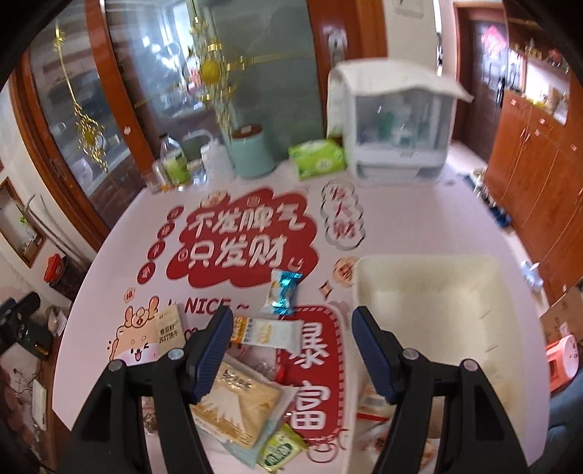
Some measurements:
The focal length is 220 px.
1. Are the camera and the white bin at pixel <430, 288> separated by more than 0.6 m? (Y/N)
N
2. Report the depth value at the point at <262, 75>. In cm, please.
45.1 cm
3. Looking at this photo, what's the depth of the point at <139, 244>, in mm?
485 mm
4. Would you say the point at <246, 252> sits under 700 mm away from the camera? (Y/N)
Y
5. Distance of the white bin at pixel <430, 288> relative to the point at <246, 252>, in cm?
32.8 cm
